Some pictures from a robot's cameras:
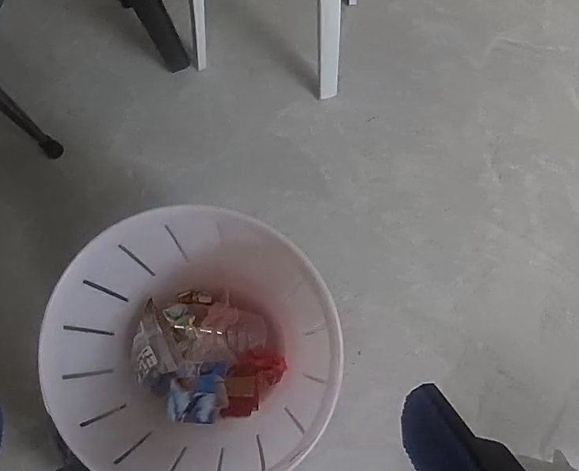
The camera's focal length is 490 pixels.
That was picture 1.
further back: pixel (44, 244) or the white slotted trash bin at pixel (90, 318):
pixel (44, 244)
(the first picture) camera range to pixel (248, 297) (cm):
60.0
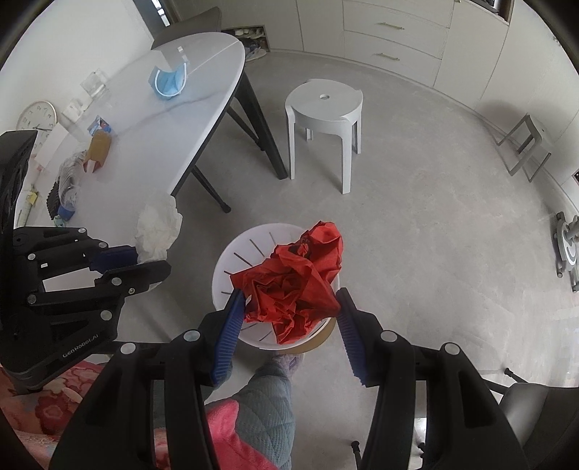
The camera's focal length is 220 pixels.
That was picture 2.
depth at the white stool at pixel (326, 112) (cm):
67.0
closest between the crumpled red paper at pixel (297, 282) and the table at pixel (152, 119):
crumpled red paper
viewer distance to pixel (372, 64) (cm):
131.8
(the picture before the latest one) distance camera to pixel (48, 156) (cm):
93.8
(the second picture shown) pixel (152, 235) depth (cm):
14.0
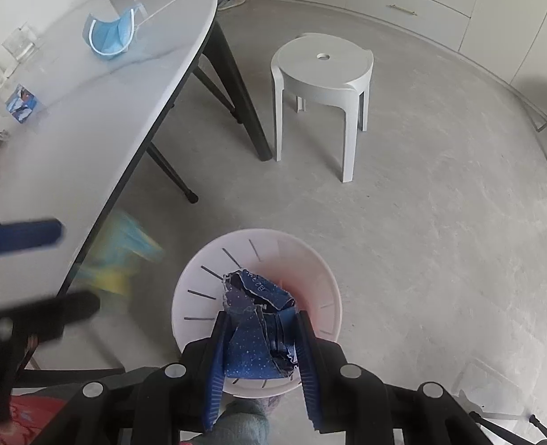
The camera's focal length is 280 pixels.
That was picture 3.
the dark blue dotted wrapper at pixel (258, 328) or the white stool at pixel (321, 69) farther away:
white stool
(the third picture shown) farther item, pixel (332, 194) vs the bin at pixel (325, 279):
pixel (332, 194)
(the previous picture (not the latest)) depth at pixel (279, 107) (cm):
130.6
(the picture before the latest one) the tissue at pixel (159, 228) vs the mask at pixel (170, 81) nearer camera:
tissue
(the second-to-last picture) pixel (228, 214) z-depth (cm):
107.6
